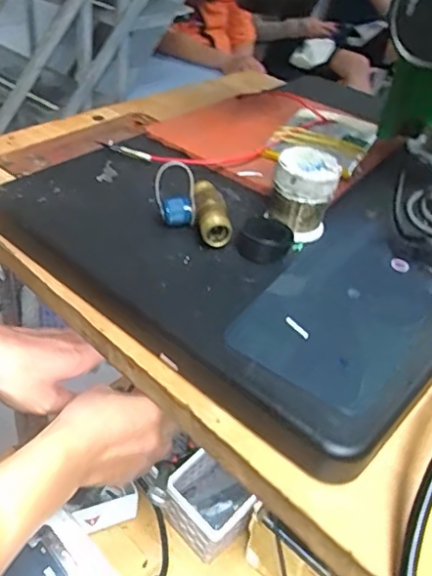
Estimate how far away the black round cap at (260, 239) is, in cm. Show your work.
Opposite edges: (235, 239), (293, 239)
Physical size ≈ 3.3 cm
Size in the image = 293 − 235 = 58 px
Focal length ≈ 550 px
Distance from the camera = focal length × physical size ÷ size in the image = 550 × 3.3 ÷ 58 = 31.3 cm
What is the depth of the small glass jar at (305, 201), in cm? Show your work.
Opposite edges: (324, 151), (294, 242)
Physical size ≈ 5.5 cm
Size in the image = √((324 − 294)² + (242 − 151)²) = 96 px
Distance from the camera = focal length × physical size ÷ size in the image = 550 × 5.5 ÷ 96 = 31.5 cm
